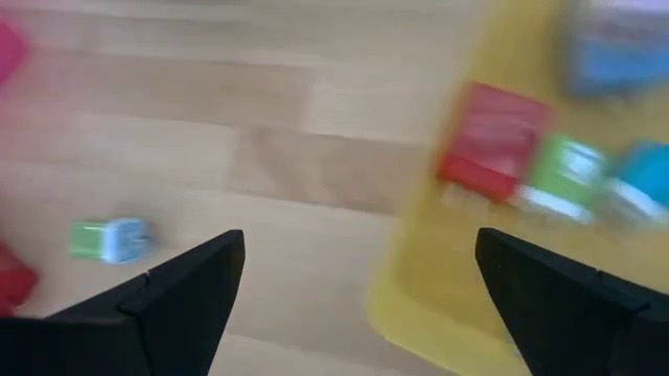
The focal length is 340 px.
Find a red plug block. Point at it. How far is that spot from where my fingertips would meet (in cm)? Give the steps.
Where the fingertips would meet: pixel (367, 245), depth: about 10.9 cm
Red plug block: pixel (486, 162), depth: about 18.0 cm
Forward = object depth - fingertip depth = 18.0 - 10.9 = 7.1 cm
Right of the fingertips: about 7.1 cm
Down from the fingertips: about -3.2 cm
Straight-line distance = sqrt(forward^2 + right^2 + down^2) = sqrt(7.1^2 + 7.1^2 + (-3.2)^2) = 10.5 cm
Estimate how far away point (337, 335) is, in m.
0.212
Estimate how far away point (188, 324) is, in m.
0.073
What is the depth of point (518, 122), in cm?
18.0
